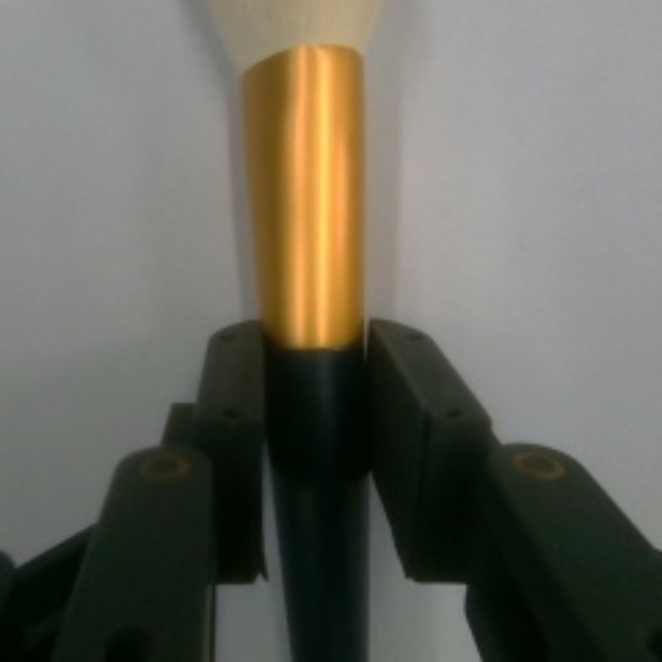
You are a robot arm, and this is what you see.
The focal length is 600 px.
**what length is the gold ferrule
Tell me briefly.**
Best guess, 1.7 inches.

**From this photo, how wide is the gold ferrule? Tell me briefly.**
0.6 inches

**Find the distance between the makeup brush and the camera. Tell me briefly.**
Somewhere near 3.4 inches.

